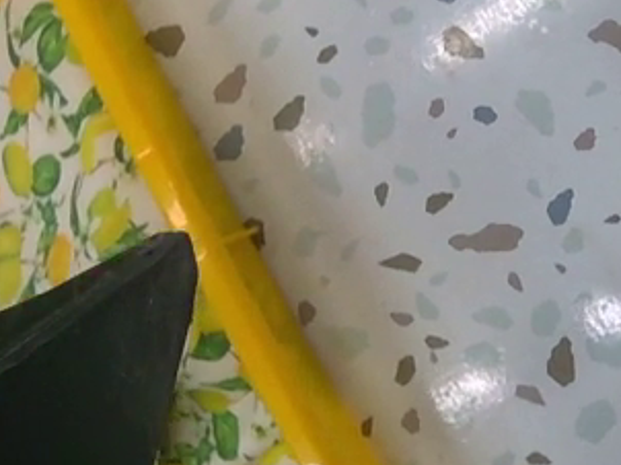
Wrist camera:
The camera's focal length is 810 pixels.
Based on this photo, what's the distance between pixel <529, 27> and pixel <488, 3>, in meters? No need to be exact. Roughly 0.02 m.
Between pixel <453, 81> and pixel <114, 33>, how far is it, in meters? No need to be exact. Roughly 0.14 m.
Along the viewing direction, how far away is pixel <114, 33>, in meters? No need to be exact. Roughly 0.35 m.
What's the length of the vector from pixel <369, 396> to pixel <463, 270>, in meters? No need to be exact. Roughly 0.07 m.
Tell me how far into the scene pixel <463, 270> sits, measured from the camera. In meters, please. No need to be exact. Roughly 0.34 m.
